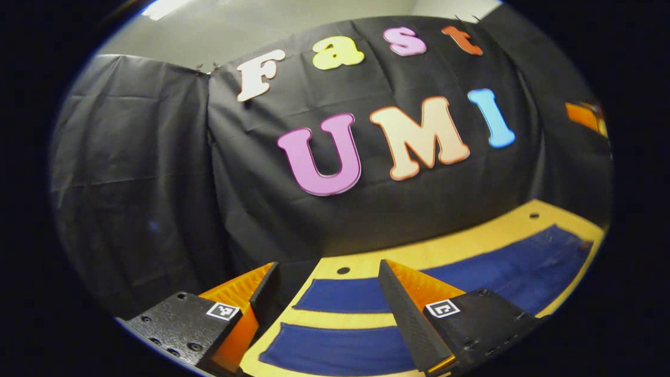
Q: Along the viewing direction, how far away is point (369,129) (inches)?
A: 25.8
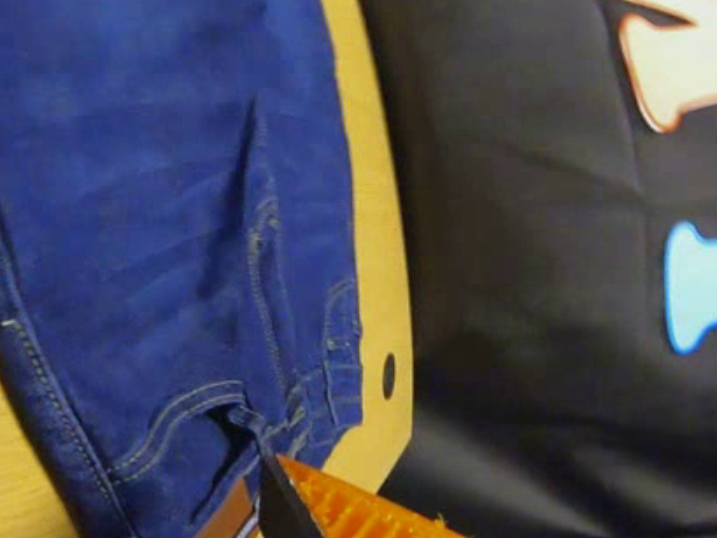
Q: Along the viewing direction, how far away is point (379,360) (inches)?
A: 23.7
